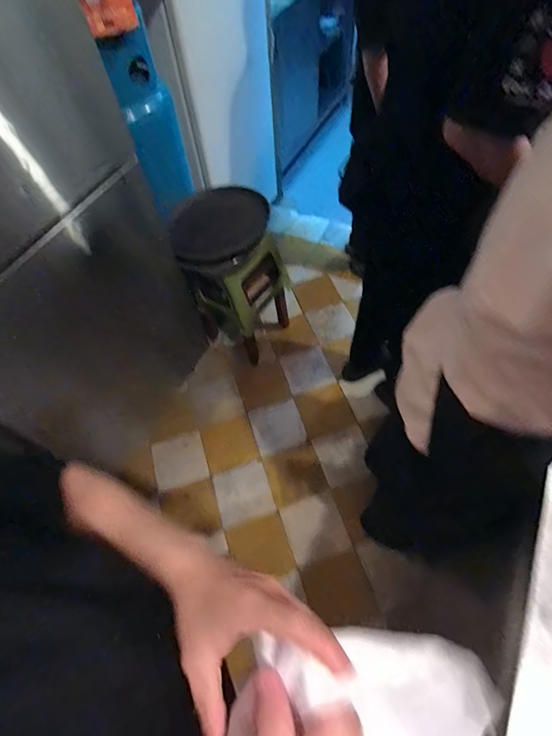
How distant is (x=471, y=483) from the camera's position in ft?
3.71

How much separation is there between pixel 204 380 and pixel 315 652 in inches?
54.15

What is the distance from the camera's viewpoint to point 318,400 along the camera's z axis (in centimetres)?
151.3

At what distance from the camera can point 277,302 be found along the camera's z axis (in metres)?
1.53

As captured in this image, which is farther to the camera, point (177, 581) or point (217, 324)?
point (217, 324)

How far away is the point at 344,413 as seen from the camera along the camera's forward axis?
1.45 meters

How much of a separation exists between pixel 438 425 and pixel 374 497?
315 millimetres

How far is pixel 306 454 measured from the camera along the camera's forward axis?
1385mm

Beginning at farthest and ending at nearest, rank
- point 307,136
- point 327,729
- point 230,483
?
point 307,136
point 230,483
point 327,729

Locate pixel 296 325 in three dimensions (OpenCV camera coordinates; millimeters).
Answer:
(89, -184, 1644)

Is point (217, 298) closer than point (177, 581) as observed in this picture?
No

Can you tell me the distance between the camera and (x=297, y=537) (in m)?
1.29

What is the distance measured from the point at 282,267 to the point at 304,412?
55.7 centimetres

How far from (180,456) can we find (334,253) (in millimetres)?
1211

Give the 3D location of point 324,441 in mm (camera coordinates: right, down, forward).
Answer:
(178, 270, 1414)

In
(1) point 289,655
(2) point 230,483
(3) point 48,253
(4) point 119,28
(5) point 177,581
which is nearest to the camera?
(1) point 289,655

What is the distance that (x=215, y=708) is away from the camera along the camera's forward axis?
263 millimetres

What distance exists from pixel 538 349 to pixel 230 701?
38.4 cm

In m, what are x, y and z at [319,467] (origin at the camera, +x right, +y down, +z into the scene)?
(0.155, 0.354, 1.361)

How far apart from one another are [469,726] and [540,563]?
0.29 meters

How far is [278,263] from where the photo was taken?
4.266 ft

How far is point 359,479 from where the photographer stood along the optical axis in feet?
4.27
